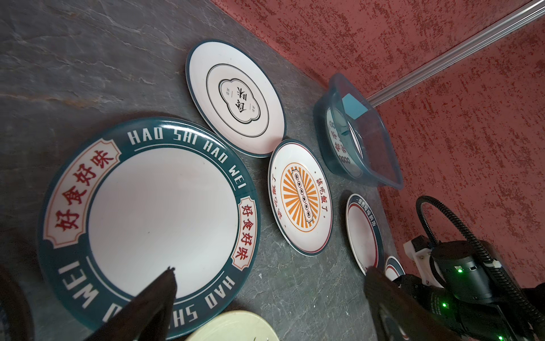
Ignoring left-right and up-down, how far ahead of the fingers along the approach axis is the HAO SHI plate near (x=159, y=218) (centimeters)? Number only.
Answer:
7.8
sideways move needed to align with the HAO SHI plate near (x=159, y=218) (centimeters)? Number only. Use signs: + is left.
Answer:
10.0
